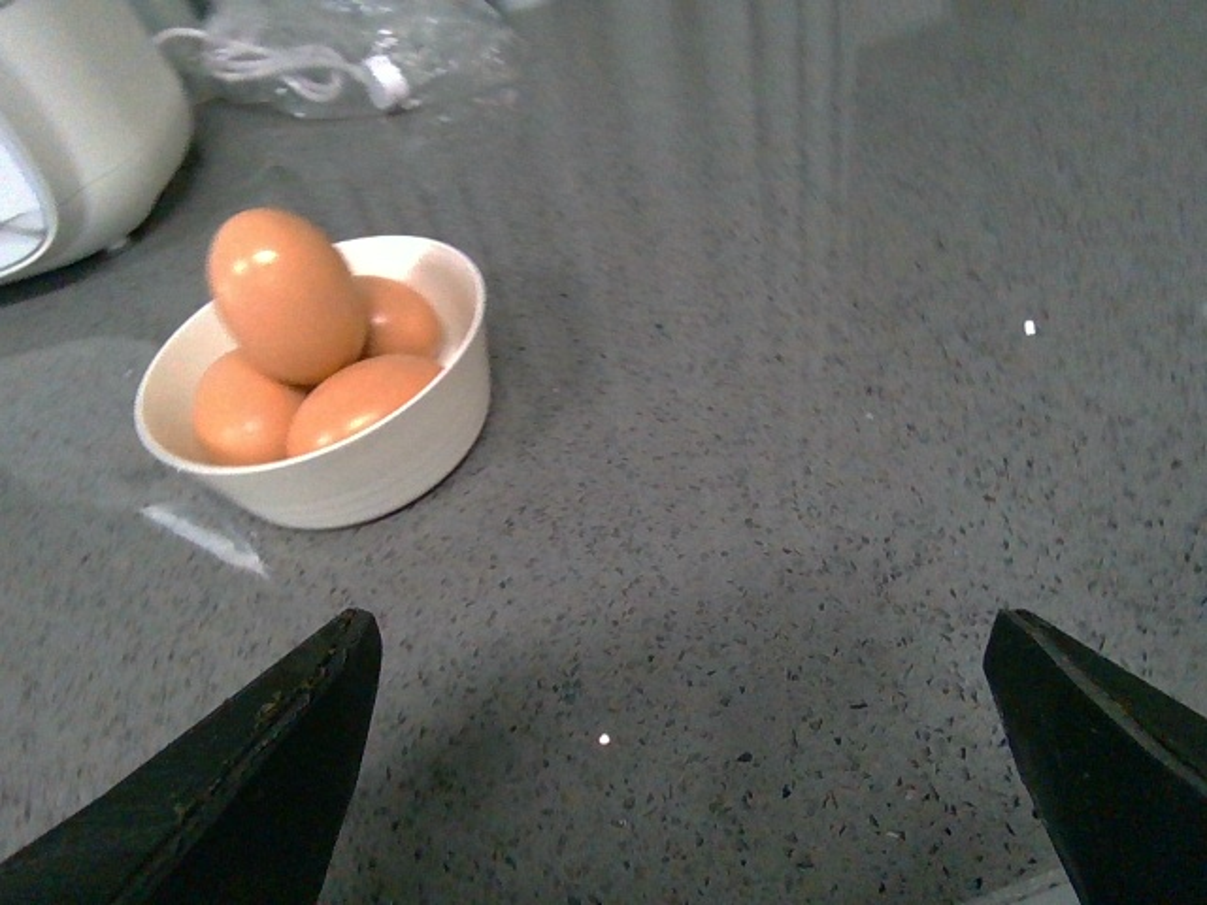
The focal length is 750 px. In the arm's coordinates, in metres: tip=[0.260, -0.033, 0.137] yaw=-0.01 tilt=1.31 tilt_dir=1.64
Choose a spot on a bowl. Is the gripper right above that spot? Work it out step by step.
Bowl: at (366, 476)
Going straight down, the gripper lands at: (747, 847)
Gap right in the picture ≈ -0.098 m
Gap up in the picture ≈ 0.100 m
Picture right, in the arm's axes = (cos(yaw), sin(yaw)) = (cos(-0.01), sin(-0.01)) = (1.000, -0.010)
Picture up, in the arm's axes = (-sin(yaw), cos(yaw)) = (0.010, 1.000)
Move = gap right · picture right + gap up · picture up = -0.098 · (1.000, -0.010) + 0.100 · (0.010, 1.000) = (-0.097, 0.101) m
Goal = tip + move = (0.260, -0.033) + (-0.097, 0.101) = (0.163, 0.068) m
Distance to move = √((-0.097)² + 0.101²) = 0.140 m
Lined up (within 0.02 m)? 0.140 ≥ 0.02, so no
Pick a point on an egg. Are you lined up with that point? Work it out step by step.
Egg: at (287, 296)
Going straight down, the gripper lands at: (747, 847)
Gap right in the picture ≈ -0.111 m
Gap up in the picture ≈ 0.136 m
Picture right, in the arm's axes = (cos(yaw), sin(yaw)) = (cos(-0.01), sin(-0.01)) = (1.000, -0.010)
Picture up, in the arm's axes = (-sin(yaw), cos(yaw)) = (0.010, 1.000)
Move = gap right · picture right + gap up · picture up = -0.111 · (1.000, -0.010) + 0.136 · (0.010, 1.000) = (-0.110, 0.137) m
Goal = tip + move = (0.260, -0.033) + (-0.110, 0.137) = (0.150, 0.104) m
Distance to move = √((-0.110)² + 0.137²) = 0.176 m
Lined up (within 0.02 m)? 0.176 ≥ 0.02, so no
